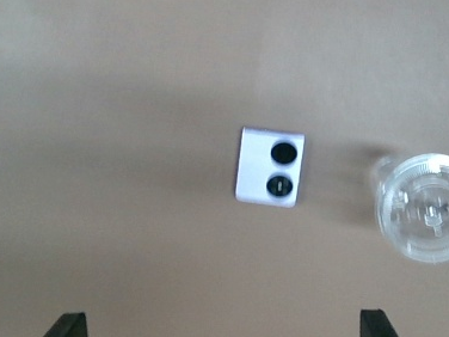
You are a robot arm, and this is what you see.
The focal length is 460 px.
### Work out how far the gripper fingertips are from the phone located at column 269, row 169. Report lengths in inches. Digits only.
15.8

